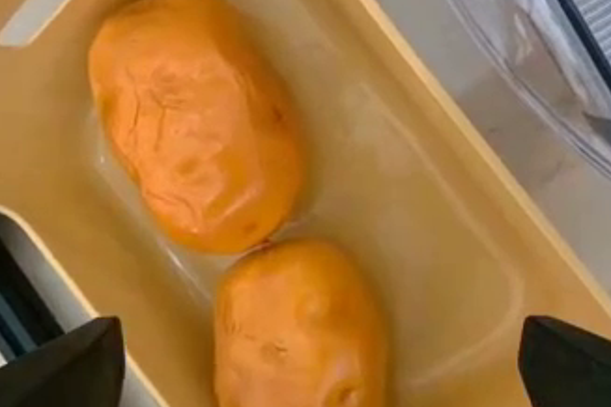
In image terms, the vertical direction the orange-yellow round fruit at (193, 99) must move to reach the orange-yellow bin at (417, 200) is down.
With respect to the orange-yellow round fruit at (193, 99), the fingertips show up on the right side of the frame.
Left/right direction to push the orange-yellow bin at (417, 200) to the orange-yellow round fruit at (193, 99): left.
